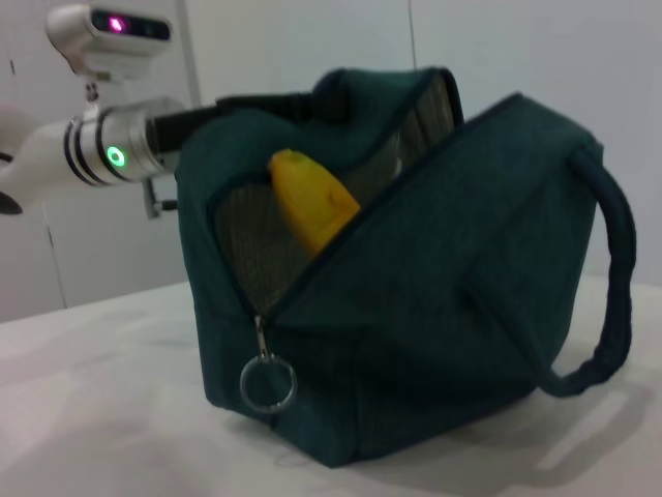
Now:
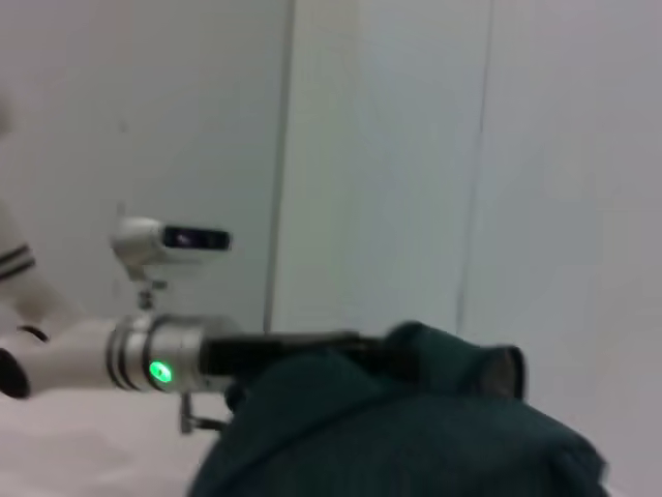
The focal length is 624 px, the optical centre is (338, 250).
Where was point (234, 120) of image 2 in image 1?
hidden
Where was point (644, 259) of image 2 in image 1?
[612, 24]
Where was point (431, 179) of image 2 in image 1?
[364, 19]
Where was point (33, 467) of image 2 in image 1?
[5, 386]
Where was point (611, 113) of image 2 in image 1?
out of view
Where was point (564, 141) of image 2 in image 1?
out of view
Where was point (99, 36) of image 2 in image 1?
out of view
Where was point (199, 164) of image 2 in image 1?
hidden
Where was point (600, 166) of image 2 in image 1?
out of view
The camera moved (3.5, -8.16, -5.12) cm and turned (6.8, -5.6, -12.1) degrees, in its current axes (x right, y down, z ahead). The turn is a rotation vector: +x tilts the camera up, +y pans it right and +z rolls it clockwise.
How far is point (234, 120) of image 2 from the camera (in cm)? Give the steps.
Same point in image 1: hidden, so can't triangulate
Depth by eye ~ 150.3 cm
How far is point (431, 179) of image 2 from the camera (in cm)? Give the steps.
Same point in image 1: (364, 19)
Lens distortion: small
With the camera's turn undone = (364, 19) rotated by (-6.8, 5.6, 12.1) degrees = (462, 114)
Parallax in y = 114 - 179 = -65 px
Pixels from centre = 114 - 250 = -136 px
Depth = (focal length * move down - pixels from centre * move ahead) / parallax = (624 * (-8.16) - (-136) * (-5.12)) / (-65) = (-5091.84 - 696.32) / (-65) = -5788.16 / (-65) = 89.0 cm
